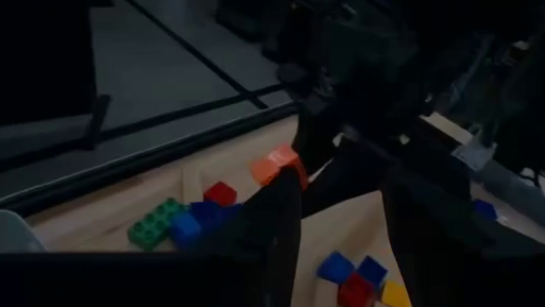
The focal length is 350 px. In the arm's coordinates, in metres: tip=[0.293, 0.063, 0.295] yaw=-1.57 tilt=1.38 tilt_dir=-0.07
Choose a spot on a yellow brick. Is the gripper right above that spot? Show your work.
Yellow brick: pixel (394, 294)
Where the gripper would land: below the image
Offset right in the image ≈ 0.181 m
Offset up in the image ≈ 0.155 m
Image right, in the arm's axes = (cos(yaw), sin(yaw)) = (cos(-1.57), sin(-1.57)) = (0.001, -1.000)
Image up, in the arm's axes = (-sin(yaw), cos(yaw)) = (1.000, 0.001)
Move = offset right * image right + offset up * image up = 0.181 * (0.001, -1.000) + 0.155 * (1.000, 0.001) = (0.155, -0.181) m
New position = tip + move = (0.293, 0.063) + (0.155, -0.181) = (0.448, -0.118) m
Length of the move = sqrt(0.155^2 + (-0.181)^2) = 0.238 m
Lined up (within 0.02 m)? 0.238 >= 0.02, so no
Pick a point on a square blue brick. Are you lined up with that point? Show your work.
Square blue brick: pixel (336, 269)
Where the gripper would land: below the image
Offset right in the image ≈ 0.108 m
Offset up in the image ≈ 0.174 m
Image right, in the arm's axes = (cos(yaw), sin(yaw)) = (cos(-1.57), sin(-1.57)) = (0.001, -1.000)
Image up, in the arm's axes = (-sin(yaw), cos(yaw)) = (1.000, 0.001)
Move = offset right * image right + offset up * image up = 0.108 * (0.001, -1.000) + 0.174 * (1.000, 0.001) = (0.174, -0.108) m
New position = tip + move = (0.293, 0.063) + (0.174, -0.108) = (0.467, -0.045) m
Length of the move = sqrt(0.174^2 + (-0.108)^2) = 0.205 m
Lined up (within 0.02 m)? 0.205 >= 0.02, so no
